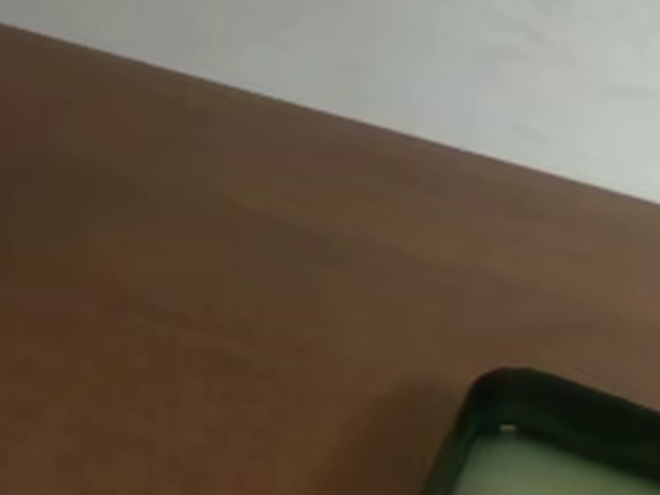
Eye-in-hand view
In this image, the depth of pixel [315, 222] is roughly 51.6 centimetres.
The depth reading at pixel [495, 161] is 62.1 centimetres.
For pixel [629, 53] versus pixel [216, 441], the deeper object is pixel [629, 53].
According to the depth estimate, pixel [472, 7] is 59.1 centimetres from the camera.
